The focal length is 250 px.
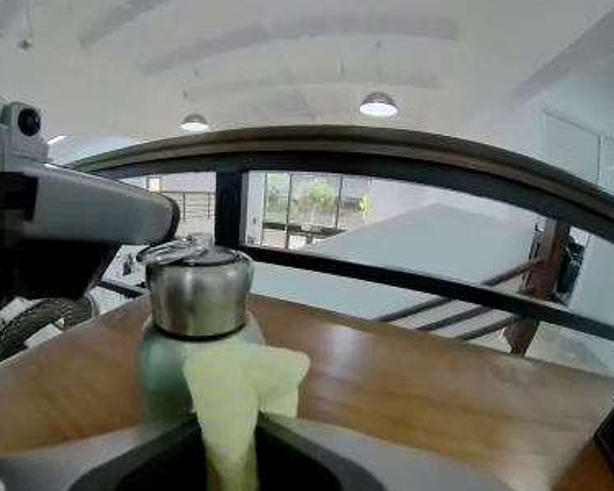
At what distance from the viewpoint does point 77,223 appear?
0.080 meters

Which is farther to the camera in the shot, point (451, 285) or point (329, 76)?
point (329, 76)

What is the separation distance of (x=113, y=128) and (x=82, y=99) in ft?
3.562

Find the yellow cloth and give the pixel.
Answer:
(233,427)

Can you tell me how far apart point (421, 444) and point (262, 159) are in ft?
1.553

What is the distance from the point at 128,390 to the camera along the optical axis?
0.520 feet

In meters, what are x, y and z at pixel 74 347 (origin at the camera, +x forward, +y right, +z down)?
(0.185, -0.260, 0.111)

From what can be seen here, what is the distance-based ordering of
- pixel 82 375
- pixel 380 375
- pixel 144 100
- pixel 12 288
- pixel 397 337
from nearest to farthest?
1. pixel 12 288
2. pixel 82 375
3. pixel 380 375
4. pixel 397 337
5. pixel 144 100

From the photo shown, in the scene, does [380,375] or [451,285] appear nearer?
[380,375]

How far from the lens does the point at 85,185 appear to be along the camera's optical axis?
8.3 centimetres

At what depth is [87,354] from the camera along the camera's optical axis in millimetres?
183

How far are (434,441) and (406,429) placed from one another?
26 mm

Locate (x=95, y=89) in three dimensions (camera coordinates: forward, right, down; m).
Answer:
(3.584, -3.916, -3.484)

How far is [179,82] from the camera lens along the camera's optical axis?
4660 millimetres

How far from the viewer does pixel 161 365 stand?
0.089 meters

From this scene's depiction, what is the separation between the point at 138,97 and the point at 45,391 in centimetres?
648.4

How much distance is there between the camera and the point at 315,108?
20.550 ft

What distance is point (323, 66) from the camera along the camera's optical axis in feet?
15.334
